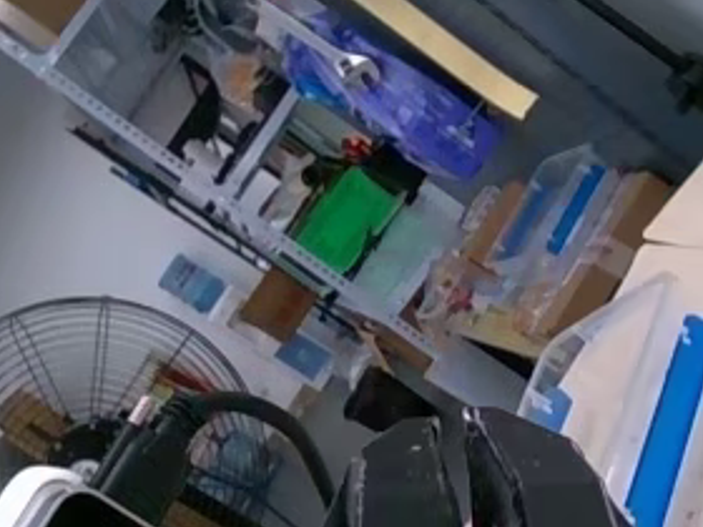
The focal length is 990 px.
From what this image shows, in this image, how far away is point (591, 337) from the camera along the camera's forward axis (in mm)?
665

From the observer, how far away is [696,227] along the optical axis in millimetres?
688

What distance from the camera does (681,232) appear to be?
0.707 m

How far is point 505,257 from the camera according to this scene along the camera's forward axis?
1444 mm

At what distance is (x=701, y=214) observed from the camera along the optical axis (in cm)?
69.2

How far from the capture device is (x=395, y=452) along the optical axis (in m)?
0.079
